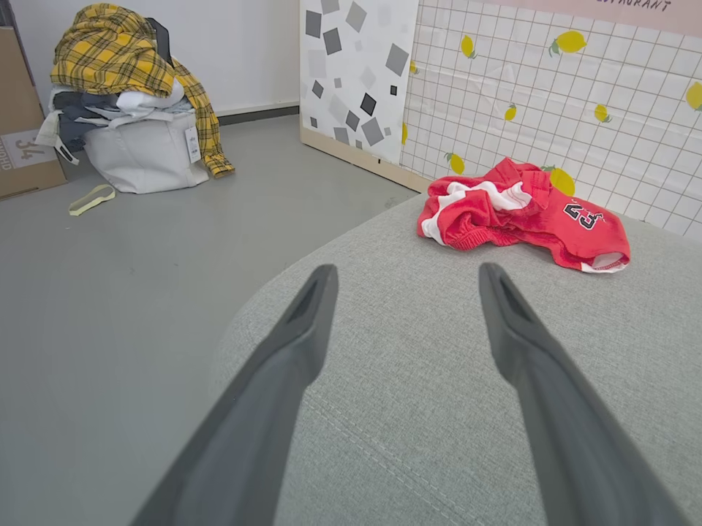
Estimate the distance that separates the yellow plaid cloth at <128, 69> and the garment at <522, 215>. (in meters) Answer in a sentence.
The 3D distance between the yellow plaid cloth at <128, 69> and the garment at <522, 215> comes to 1.055 m.
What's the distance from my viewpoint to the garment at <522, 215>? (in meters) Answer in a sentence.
Judging by eye, the garment at <522, 215> is 0.367 m from the camera.
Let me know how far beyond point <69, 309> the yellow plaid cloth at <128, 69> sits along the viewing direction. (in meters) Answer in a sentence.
Compared with point <69, 309>, the yellow plaid cloth at <128, 69> is farther from the lens by 0.143 m.
